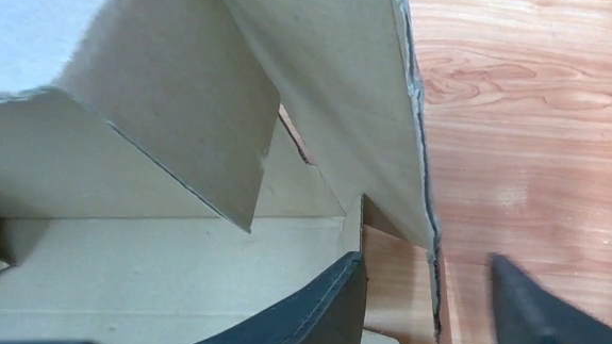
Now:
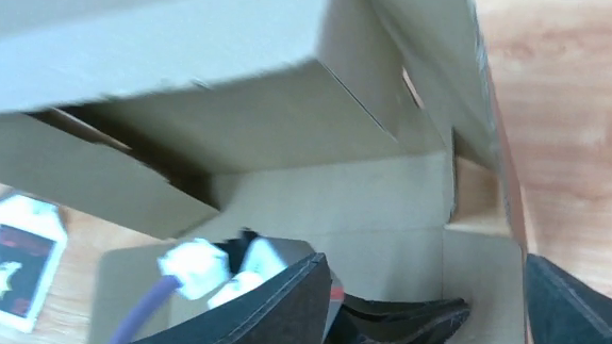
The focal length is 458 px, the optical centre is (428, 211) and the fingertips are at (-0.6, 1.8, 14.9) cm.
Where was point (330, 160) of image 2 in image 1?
[186, 215]
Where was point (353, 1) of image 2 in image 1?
out of view
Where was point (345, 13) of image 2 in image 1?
[159, 16]
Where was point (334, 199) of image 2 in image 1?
[192, 267]
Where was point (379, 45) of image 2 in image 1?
[231, 68]
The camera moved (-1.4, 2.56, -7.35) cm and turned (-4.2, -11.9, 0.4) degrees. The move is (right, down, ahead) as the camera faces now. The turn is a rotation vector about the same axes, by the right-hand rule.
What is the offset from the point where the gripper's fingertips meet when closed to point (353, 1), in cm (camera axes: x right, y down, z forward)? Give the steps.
In image 1: out of view, so can't triangulate
Depth ≈ 21.1 cm
Right of the camera = (x - centre x) × depth / focal length = (353 - 428) × 21.1 / 458 = -3.5 cm
Down from the camera = (y - centre y) × depth / focal length = (1 - 211) × 21.1 / 458 = -9.7 cm
From the fingertips = (right, down, depth) - fingertips = (-3.5, -9.7, 21.1) - (-0.6, 1.8, 14.9) = (-2.9, -11.5, 6.2) cm
Between the fingers? no
